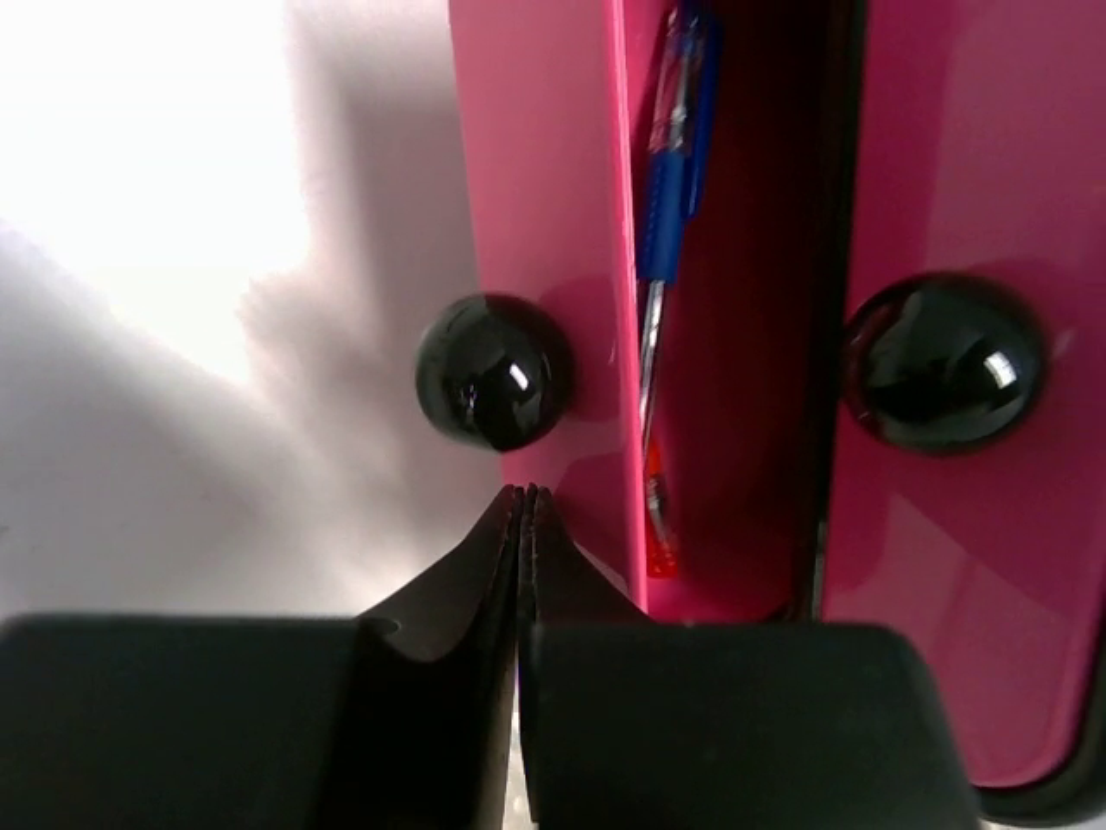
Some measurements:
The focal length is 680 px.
Prompt: Planning a pinch grasp on the knob at 493,376: how wide is it?
[A] 1.0 cm
[B] 5.0 cm
[C] 1.7 cm
[D] 2.9 cm
Response: [D] 2.9 cm

